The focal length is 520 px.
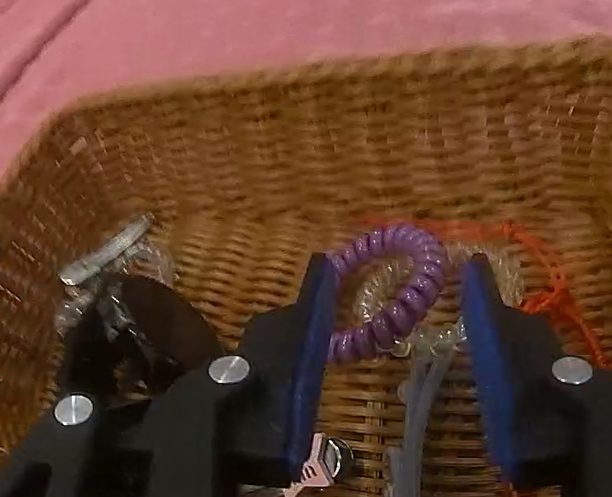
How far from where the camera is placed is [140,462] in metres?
0.074

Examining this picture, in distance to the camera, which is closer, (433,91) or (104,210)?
(433,91)

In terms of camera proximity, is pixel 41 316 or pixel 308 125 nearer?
pixel 308 125

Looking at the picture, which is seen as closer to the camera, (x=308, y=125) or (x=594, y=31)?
(x=308, y=125)

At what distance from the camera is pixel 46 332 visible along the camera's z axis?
0.222 m

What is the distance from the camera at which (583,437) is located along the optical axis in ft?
0.210

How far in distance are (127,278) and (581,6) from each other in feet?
0.916

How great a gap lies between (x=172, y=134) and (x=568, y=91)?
0.164 m

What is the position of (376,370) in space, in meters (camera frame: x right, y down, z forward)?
(0.021, 0.040, 0.165)

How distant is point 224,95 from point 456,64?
94 millimetres

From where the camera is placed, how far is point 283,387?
8.5cm

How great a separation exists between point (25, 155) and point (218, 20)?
21.2 centimetres

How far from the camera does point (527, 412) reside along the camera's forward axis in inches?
2.91

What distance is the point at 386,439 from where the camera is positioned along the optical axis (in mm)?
153

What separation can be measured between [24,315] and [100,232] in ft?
0.200

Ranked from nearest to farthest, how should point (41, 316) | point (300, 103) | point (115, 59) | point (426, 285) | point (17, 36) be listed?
point (426, 285), point (300, 103), point (41, 316), point (115, 59), point (17, 36)

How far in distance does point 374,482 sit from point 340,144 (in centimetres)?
12.3

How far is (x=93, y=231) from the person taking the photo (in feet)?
0.822

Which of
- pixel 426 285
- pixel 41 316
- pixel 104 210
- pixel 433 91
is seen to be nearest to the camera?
pixel 426 285

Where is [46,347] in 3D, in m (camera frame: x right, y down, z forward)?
(-0.121, 0.050, 0.220)

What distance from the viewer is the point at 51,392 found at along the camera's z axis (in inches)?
8.38

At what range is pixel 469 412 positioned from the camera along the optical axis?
149 millimetres

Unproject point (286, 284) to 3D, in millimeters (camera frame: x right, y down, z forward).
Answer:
(-8, 14, 203)
